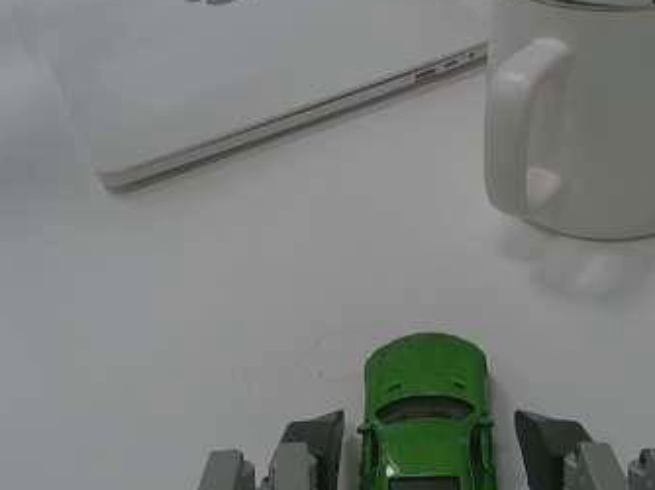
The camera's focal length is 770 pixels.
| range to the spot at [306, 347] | 25.4 cm. |
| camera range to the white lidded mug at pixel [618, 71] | 22.8 cm. |
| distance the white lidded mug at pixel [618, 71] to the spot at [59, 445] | 20.6 cm. |
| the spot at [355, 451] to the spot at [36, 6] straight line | 40.2 cm. |
